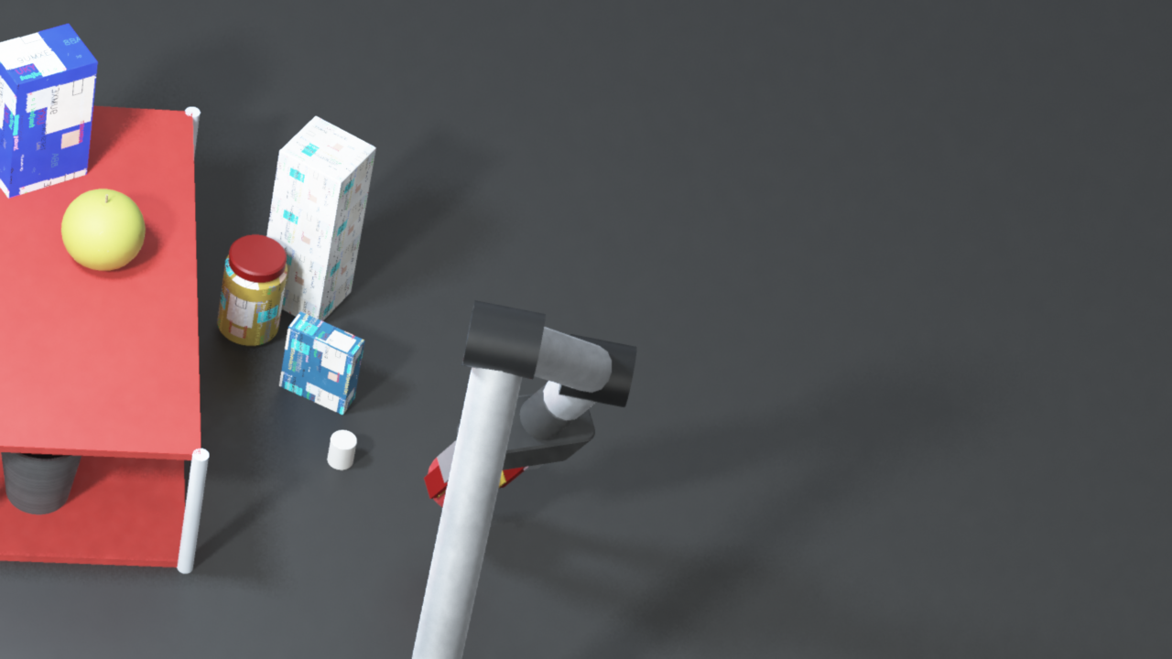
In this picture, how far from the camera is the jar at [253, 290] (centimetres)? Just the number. 371
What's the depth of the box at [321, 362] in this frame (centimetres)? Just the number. 369
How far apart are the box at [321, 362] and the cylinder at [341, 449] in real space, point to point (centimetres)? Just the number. 10
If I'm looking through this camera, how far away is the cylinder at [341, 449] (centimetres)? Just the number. 365
